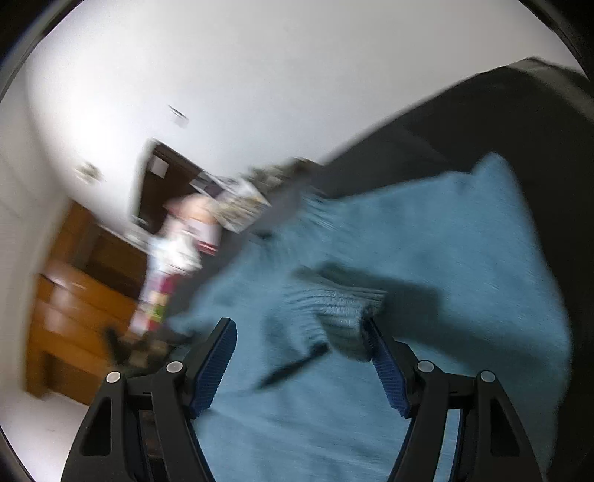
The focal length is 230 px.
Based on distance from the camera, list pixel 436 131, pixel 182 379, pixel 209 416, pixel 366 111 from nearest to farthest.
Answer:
pixel 182 379
pixel 436 131
pixel 209 416
pixel 366 111

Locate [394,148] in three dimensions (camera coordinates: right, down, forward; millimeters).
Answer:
(97, -117, 205)

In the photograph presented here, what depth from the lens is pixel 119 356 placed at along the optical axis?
0.730 ft

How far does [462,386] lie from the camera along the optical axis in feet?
0.198

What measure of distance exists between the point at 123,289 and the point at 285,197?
13.949 ft

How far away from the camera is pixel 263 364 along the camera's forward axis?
0.603 ft

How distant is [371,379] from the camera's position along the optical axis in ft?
0.382

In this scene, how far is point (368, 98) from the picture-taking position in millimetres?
555

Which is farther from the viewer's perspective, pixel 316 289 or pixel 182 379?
pixel 316 289

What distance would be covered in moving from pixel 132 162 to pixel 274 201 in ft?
4.716

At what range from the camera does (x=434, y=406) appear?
0.166 feet

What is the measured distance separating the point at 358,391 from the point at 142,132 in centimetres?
138.7

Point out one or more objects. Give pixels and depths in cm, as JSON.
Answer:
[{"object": "sweater", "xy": [427, 260], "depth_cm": 12.3}]

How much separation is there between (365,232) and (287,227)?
10.9 centimetres

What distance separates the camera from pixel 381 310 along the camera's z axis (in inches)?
5.29

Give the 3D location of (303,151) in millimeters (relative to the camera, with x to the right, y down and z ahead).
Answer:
(8, -432, 840)

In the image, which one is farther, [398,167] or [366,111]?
[366,111]

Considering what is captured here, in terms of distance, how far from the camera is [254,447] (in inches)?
5.82
